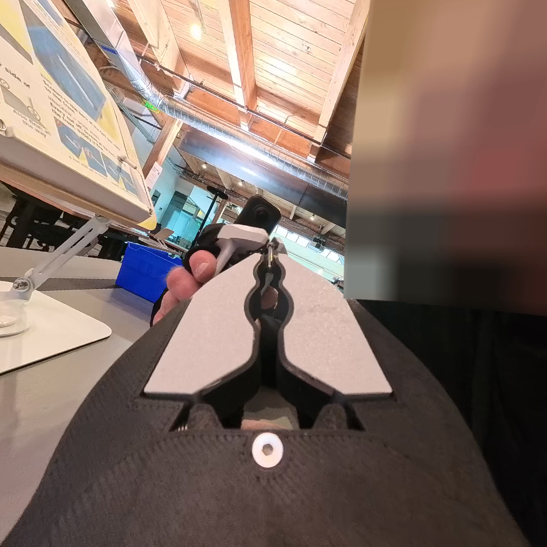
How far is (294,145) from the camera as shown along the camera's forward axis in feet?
14.268

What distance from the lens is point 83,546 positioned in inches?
1.46

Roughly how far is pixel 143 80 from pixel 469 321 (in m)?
4.834

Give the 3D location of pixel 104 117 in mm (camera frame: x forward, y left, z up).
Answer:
(343, 234, 214)

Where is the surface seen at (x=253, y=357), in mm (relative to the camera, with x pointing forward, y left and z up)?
(72, 6, -24)

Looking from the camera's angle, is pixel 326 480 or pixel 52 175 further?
pixel 52 175

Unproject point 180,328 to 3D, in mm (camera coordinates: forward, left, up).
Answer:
(80, 30, -18)

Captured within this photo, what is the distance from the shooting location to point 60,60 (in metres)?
0.280

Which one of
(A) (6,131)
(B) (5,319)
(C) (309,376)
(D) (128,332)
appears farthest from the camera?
(D) (128,332)

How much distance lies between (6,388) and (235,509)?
0.253m

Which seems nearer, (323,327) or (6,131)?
(323,327)

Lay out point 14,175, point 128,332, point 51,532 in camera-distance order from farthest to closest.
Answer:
point 128,332 > point 14,175 > point 51,532

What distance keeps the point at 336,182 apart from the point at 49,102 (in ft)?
13.714

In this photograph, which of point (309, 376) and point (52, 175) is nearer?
point (309, 376)

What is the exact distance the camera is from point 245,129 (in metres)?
4.251

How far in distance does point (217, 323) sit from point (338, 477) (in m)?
0.053

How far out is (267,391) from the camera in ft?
1.298

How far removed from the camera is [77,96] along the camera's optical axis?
293mm

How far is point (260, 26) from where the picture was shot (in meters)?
2.842

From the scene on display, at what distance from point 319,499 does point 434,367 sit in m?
0.322

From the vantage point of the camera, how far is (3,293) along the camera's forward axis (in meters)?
0.297

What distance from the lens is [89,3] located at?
2.582 m

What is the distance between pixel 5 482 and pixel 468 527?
216 millimetres
